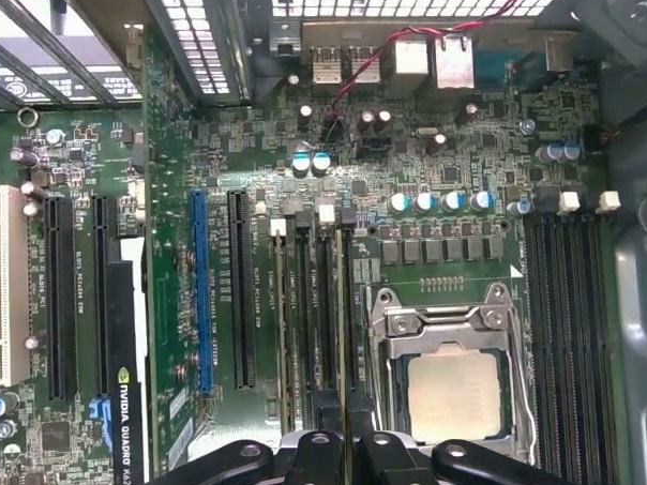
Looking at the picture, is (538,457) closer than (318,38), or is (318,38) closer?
(318,38)

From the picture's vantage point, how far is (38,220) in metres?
0.191

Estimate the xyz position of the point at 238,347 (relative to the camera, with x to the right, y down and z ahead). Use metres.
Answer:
(-0.039, 0.048, 0.194)

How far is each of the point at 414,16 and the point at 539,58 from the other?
68 mm

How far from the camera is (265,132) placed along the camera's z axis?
0.204 m

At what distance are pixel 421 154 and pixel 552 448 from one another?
15.5 centimetres

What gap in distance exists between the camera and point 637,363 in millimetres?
206

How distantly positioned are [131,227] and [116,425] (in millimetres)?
98

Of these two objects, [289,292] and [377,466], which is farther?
[289,292]

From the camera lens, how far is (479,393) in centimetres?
19.7

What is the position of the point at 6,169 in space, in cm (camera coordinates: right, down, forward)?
(-14.6, -3.4, 19.1)

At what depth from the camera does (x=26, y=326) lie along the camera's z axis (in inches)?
7.20

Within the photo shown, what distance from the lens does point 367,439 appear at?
117 millimetres

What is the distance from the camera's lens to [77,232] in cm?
19.3

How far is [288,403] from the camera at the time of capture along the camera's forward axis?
0.194 m

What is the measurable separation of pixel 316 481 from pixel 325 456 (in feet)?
0.048

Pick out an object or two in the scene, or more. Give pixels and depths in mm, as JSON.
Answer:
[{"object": "CPU socket", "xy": [455, 382], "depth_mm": 197}]

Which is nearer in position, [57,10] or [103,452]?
[103,452]
